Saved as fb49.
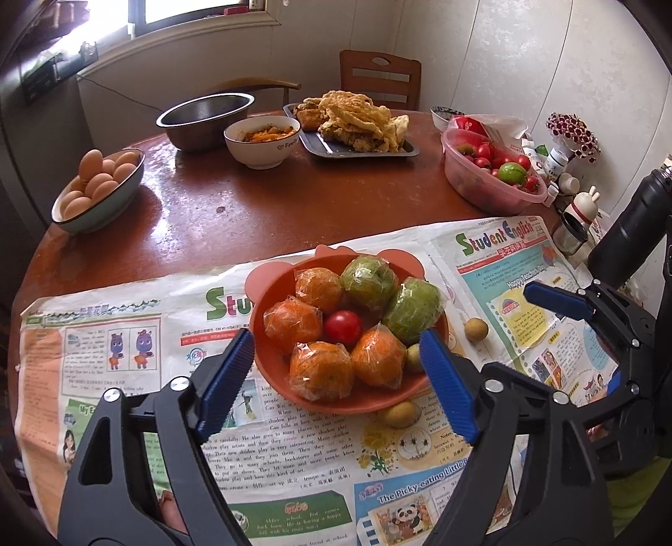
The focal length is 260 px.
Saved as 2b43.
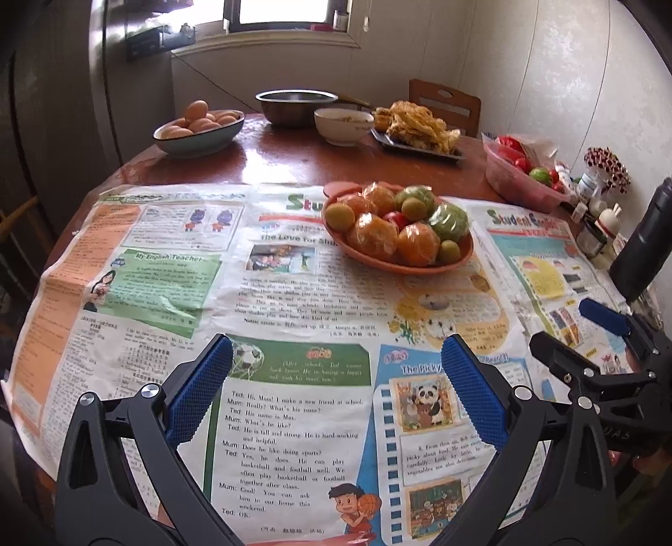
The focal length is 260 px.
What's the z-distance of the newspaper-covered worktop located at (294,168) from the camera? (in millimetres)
363 mm.

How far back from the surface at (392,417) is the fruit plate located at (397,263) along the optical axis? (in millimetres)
Estimated 78 mm.

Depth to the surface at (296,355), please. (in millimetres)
Maybe 171 mm.

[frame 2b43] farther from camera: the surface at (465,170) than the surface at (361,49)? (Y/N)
N

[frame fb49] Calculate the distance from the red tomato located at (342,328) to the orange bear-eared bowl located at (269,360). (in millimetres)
Somewhere around 58 mm.

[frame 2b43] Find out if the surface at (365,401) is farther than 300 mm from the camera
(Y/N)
N

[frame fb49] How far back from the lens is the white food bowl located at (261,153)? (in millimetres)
313 mm from the camera.

